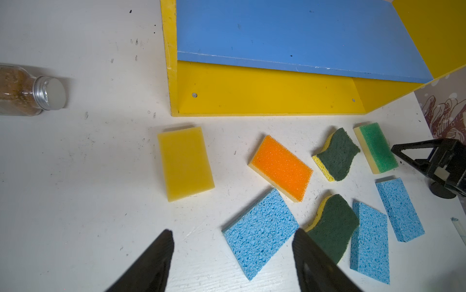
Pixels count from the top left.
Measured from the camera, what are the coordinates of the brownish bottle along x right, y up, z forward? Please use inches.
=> -9.8, 2.2, 8.5
